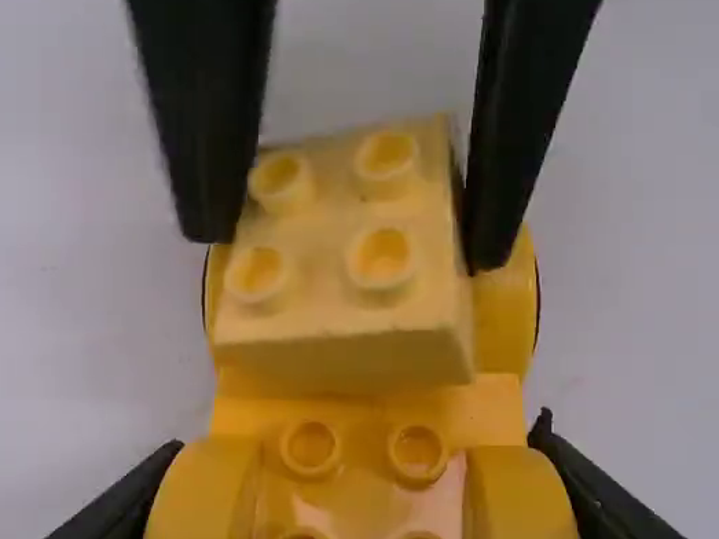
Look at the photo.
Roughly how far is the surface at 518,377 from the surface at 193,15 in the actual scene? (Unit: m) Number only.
0.072

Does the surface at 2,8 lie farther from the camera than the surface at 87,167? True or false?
true

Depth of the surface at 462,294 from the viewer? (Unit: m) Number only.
0.071

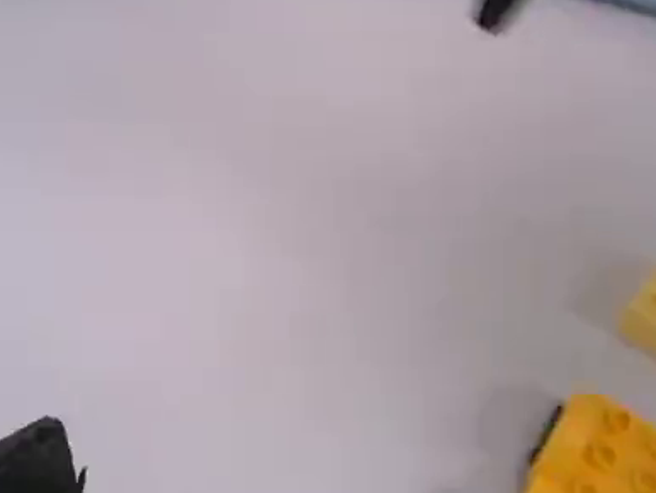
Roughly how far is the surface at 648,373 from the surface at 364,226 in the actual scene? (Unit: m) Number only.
0.142

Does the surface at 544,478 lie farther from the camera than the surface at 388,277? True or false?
false

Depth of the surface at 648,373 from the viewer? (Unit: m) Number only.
0.271

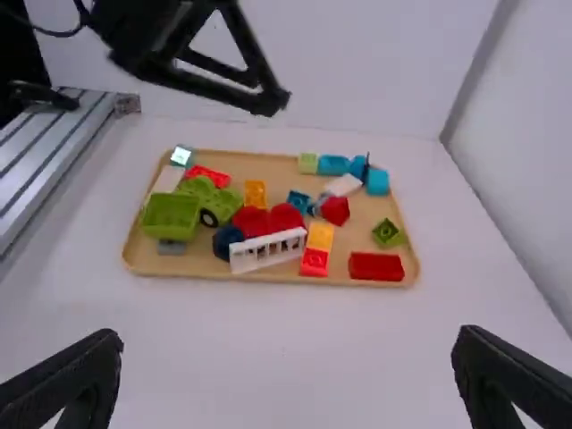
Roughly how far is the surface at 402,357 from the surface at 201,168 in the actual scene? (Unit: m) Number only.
0.394

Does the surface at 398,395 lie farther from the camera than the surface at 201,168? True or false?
false

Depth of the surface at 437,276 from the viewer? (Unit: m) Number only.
0.468

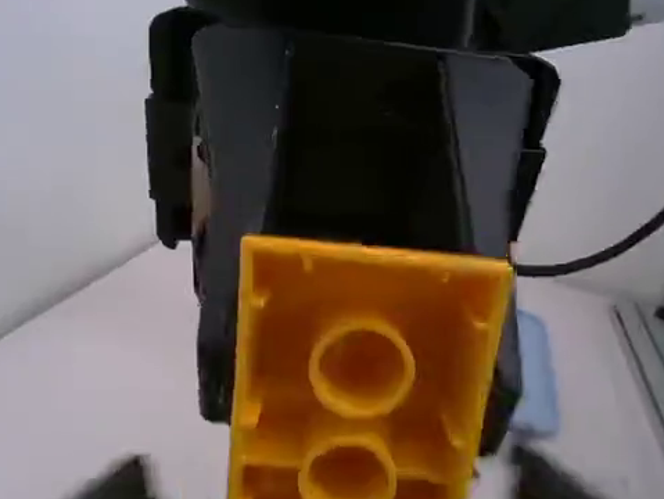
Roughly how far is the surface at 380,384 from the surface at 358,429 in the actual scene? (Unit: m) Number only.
0.006

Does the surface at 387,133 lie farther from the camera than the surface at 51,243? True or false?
false

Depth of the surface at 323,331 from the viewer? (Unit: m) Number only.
0.063

